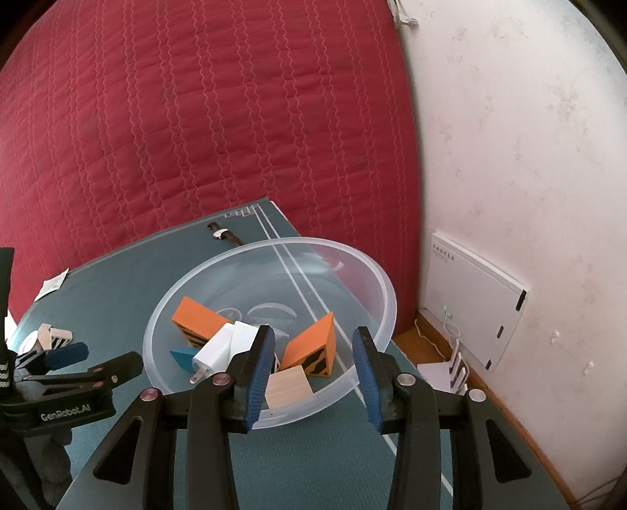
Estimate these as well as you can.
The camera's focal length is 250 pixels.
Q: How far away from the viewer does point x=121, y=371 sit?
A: 11.6 centimetres
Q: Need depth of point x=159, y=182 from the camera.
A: 51.5 centimetres
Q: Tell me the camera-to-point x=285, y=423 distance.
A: 11.0 centimetres
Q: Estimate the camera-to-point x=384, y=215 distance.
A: 75.3 centimetres
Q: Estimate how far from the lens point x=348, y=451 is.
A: 11.5 centimetres
